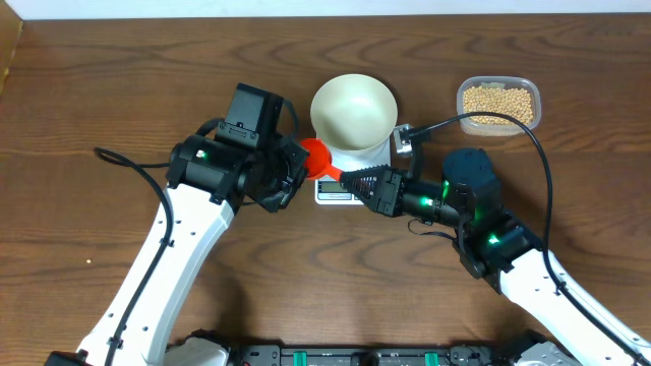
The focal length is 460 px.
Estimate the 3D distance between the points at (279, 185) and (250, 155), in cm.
13.4
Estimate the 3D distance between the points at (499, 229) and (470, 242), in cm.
3.9
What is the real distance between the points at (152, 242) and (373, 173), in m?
0.326
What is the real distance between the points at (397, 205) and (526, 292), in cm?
19.3
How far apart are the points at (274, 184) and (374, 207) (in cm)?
14.6
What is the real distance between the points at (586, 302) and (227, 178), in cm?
39.1
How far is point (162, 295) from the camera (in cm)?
41.8
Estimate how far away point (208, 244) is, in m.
0.468
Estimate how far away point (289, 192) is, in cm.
64.4
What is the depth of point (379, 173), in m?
0.648
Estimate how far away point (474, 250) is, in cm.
57.5
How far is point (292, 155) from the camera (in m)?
0.633
